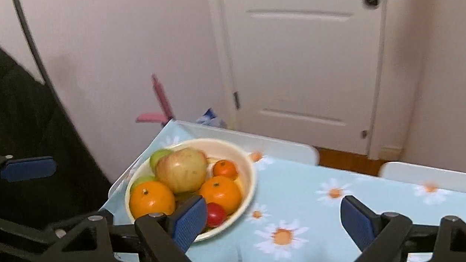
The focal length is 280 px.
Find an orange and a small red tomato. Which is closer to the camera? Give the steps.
Orange: pixel (221, 190), depth ≈ 35.1 cm
Small red tomato: pixel (216, 215), depth ≈ 31.8 cm
Comparison: 31.8 < 35.1
Answer: small red tomato
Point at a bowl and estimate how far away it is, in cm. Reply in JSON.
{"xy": [216, 150], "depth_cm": 45.0}
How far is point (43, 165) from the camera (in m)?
0.183
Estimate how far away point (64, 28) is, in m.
0.594
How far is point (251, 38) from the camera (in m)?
1.303
